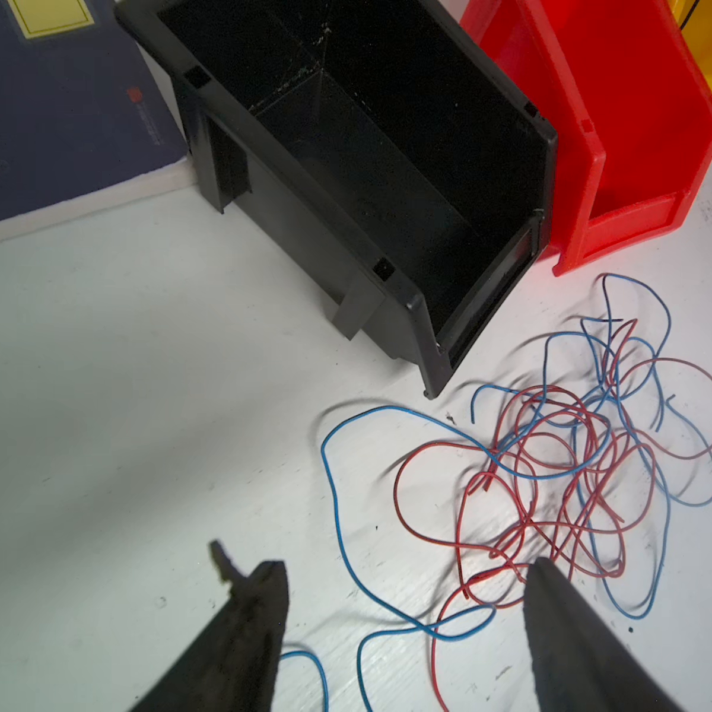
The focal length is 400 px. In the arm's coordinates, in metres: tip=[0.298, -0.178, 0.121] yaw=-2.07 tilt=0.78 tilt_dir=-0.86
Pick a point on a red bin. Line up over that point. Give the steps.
Red bin: at (599, 57)
Where the gripper would land: (334, 516)
Offset right in the picture ≈ 0.170 m
Offset up in the picture ≈ 0.285 m
Picture right, in the arm's axes = (cos(yaw), sin(yaw)) = (cos(-2.07), sin(-2.07)) = (-0.479, -0.878)
Picture up, in the arm's axes = (-sin(yaw), cos(yaw)) = (0.878, -0.479)
Move = offset right × picture right + offset up × picture up = 0.170 × (-0.479, -0.878) + 0.285 × (0.878, -0.479) = (0.169, -0.286) m
Target = tip + move = (0.298, -0.178) + (0.169, -0.286) = (0.467, -0.464) m
Distance to move = √(0.169² + (-0.286)²) = 0.332 m
Lined up before the move (within 0.02 m)? 0.332 ≥ 0.02, so no
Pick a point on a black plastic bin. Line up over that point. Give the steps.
Black plastic bin: at (362, 129)
Where the gripper would land: (334, 516)
Offset right in the picture ≈ 0.006 m
Offset up in the picture ≈ 0.208 m
Picture right, in the arm's axes = (cos(yaw), sin(yaw)) = (cos(-2.07), sin(-2.07)) = (-0.479, -0.878)
Picture up, in the arm's axes = (-sin(yaw), cos(yaw)) = (0.878, -0.479)
Move = offset right × picture right + offset up × picture up = 0.006 × (-0.479, -0.878) + 0.208 × (0.878, -0.479) = (0.180, -0.105) m
Target = tip + move = (0.298, -0.178) + (0.180, -0.105) = (0.478, -0.283) m
Distance to move = √(0.180² + (-0.105)²) = 0.208 m
Lined up before the move (within 0.02 m)? 0.208 ≥ 0.02, so no
